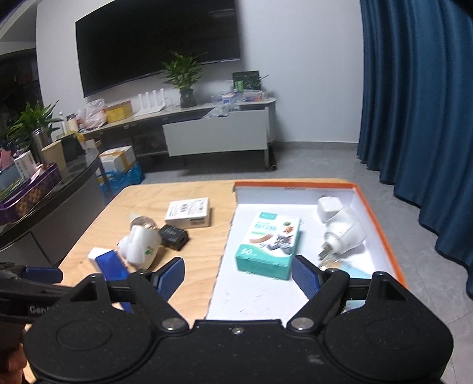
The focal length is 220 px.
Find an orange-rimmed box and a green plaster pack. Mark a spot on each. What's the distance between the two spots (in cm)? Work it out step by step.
Orange-rimmed box: at (242, 296), depth ≈ 25.8 cm
Green plaster pack: at (266, 251), depth ≈ 27.5 cm
Offset in the image plane ≈ 6.3 cm
Depth offset = 27.5 - 25.8 = 1.7 cm
Straight-line distance = sqrt(offset in the image plane^2 + depth offset^2) = sqrt(6.3^2 + 1.7^2) = 6.5 cm
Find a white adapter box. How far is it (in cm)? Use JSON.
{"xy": [184, 214], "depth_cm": 37.7}
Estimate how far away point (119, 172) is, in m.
1.220
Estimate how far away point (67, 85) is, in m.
1.385
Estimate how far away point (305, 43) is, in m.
1.194
